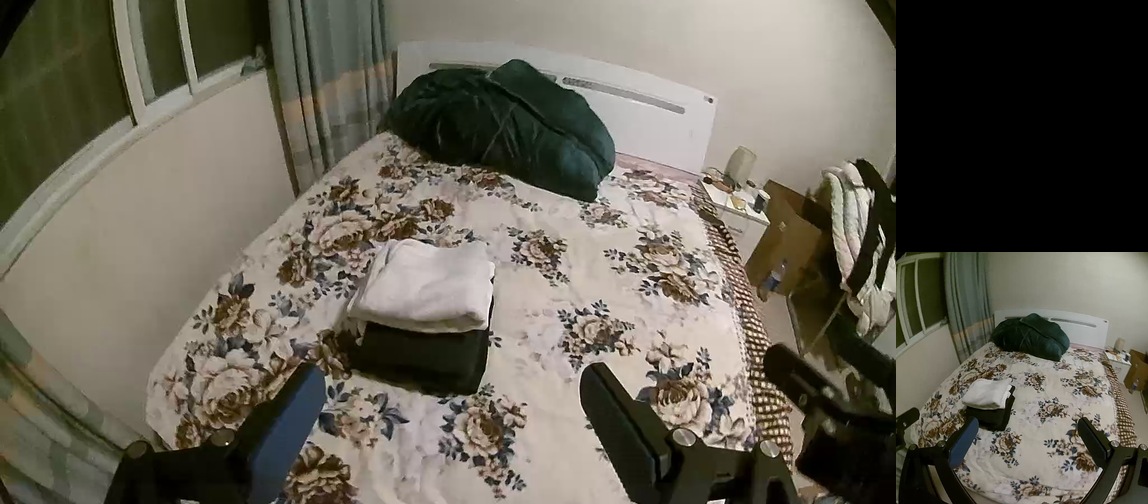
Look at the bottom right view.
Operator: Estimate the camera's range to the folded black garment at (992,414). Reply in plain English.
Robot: The camera is 62.0 cm from the folded black garment at (992,414).
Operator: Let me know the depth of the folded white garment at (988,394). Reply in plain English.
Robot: Looks like 62.9 cm.
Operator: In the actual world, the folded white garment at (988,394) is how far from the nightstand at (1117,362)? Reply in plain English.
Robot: Just about 175.8 cm.
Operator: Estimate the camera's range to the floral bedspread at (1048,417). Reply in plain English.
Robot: Roughly 72.7 cm from the viewpoint.
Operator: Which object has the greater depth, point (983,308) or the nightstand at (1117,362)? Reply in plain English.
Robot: That would be point (983,308).
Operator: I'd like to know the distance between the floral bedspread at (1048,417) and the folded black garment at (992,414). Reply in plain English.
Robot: Roughly 35.5 cm.
